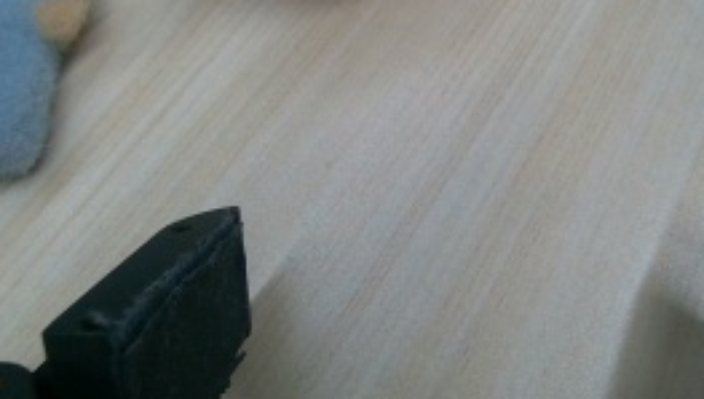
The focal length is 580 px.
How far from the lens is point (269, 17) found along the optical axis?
141 mm

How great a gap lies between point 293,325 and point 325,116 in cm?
4.5

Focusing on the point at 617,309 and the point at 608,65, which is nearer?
the point at 617,309

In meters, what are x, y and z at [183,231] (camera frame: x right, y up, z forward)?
(-0.023, -0.004, 0.083)

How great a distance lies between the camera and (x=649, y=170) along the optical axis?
0.111 meters

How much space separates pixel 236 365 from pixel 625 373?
0.067m

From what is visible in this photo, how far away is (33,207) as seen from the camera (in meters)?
0.123

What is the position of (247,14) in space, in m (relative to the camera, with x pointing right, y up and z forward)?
(-0.024, 0.044, 0.142)

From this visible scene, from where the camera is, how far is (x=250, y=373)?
0.336 ft

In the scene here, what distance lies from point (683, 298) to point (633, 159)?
1.18 inches

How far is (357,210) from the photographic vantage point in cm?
11.5

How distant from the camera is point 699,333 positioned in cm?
9.6

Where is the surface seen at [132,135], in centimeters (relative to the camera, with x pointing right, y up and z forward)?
(-4.5, 1.3, 12.9)

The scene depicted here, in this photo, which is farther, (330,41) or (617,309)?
(330,41)

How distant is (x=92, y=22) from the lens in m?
0.146

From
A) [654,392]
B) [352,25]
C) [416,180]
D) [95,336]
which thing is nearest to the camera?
[95,336]

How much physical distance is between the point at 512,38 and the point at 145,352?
0.103 m

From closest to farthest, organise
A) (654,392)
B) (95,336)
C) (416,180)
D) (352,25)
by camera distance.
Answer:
(95,336), (654,392), (416,180), (352,25)

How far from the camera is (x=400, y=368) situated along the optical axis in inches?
3.92

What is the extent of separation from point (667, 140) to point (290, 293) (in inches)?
3.25

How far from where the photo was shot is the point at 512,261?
0.106 meters

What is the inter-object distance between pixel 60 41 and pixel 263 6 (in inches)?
1.73

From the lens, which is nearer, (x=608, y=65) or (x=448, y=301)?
(x=448, y=301)
